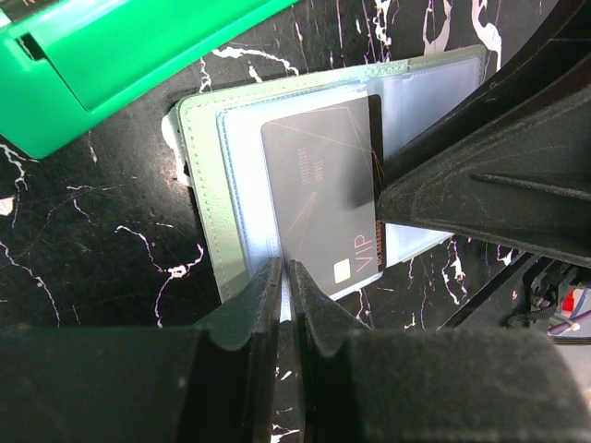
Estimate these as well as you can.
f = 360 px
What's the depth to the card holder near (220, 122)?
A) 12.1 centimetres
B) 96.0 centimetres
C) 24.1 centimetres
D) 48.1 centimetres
A) 12.1 centimetres
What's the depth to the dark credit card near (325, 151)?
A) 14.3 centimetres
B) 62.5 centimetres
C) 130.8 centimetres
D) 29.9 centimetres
A) 14.3 centimetres
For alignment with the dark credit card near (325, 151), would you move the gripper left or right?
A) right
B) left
A) right
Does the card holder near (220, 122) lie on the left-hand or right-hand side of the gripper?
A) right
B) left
B) left
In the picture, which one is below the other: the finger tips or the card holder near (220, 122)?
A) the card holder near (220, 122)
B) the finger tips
B) the finger tips
